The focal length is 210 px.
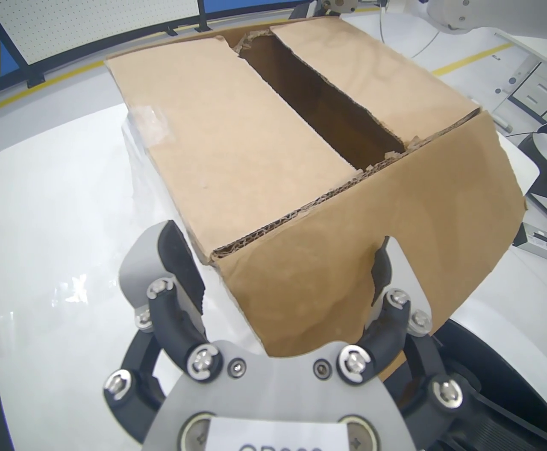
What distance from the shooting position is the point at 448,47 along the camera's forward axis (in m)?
2.35

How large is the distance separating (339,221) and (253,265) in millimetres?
58

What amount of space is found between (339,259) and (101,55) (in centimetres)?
246.4

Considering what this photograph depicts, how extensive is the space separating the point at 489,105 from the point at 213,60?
2.79 metres

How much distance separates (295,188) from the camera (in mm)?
135

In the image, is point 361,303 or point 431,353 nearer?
point 431,353

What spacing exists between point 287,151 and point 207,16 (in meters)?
2.57

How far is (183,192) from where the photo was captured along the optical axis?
0.407ft

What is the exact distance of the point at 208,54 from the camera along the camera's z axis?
195 millimetres

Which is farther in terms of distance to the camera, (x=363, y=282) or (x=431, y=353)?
(x=363, y=282)

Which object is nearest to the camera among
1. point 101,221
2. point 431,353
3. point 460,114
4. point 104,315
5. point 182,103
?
point 431,353

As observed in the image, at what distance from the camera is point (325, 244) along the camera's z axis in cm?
12.0

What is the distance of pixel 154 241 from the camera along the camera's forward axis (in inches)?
3.34

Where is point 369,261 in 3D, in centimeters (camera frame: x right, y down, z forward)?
(5.9, 2.3, 13.2)

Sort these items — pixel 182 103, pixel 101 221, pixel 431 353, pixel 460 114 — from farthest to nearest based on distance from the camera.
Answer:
pixel 101 221 > pixel 460 114 > pixel 182 103 > pixel 431 353

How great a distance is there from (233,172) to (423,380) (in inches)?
5.41

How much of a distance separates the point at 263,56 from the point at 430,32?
398.8 cm

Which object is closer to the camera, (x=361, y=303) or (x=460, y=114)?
(x=361, y=303)

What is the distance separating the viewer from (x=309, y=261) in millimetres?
117

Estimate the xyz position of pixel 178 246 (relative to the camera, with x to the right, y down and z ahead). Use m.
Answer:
(-0.051, 0.011, 0.105)

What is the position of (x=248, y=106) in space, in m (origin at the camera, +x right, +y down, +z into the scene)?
(-0.025, -0.099, 0.166)

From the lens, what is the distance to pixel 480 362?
0.49 m

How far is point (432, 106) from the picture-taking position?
0.19 meters
